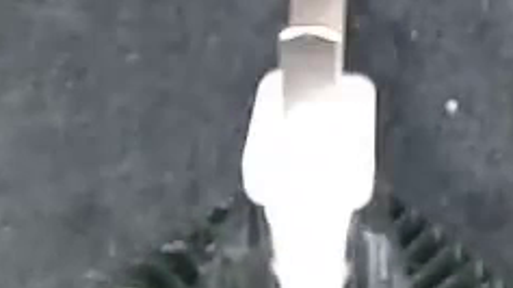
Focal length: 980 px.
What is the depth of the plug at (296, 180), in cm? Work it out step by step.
Actual size: about 1.6 cm
Endpoints: (243, 180), (373, 180)
Size in the image = 373 - 243 = 130 px
Depth = focal length * actual size / size in the image = 980 * 1.6 / 130 = 12.1 cm
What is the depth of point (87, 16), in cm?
12.5
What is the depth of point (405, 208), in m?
0.12
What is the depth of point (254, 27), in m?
0.12
